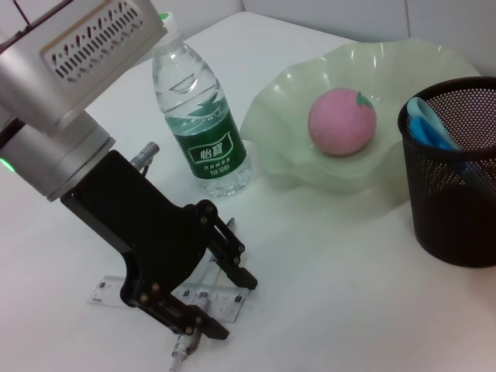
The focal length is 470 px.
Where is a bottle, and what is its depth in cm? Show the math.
Location: (203, 125)
Edges: (165, 119), (223, 92)
Span in pixels = √((223 − 165)² + (119 − 92)²) = 64 px
True span ≈ 5.7 cm
Depth = focal length × true span ÷ span in pixels = 470 × 5.7 ÷ 64 = 41.9 cm
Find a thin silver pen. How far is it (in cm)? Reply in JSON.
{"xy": [184, 353], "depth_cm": 33.7}
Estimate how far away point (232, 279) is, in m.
0.36
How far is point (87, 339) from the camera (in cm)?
38.2
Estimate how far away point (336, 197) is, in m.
0.42
